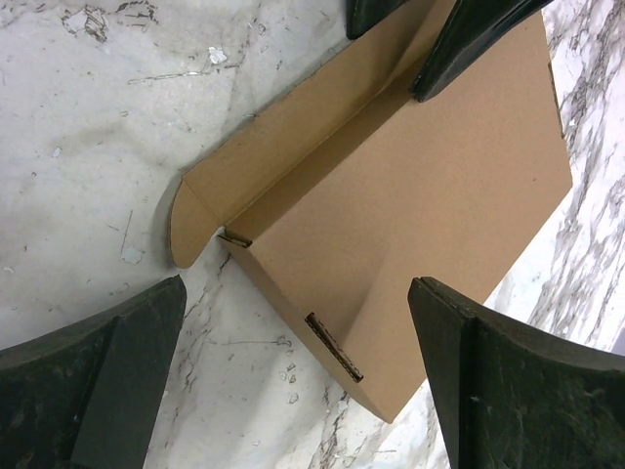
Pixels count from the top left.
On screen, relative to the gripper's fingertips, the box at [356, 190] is higher.
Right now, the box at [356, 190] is 45 millimeters from the gripper tips.
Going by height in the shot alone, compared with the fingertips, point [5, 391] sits lower.
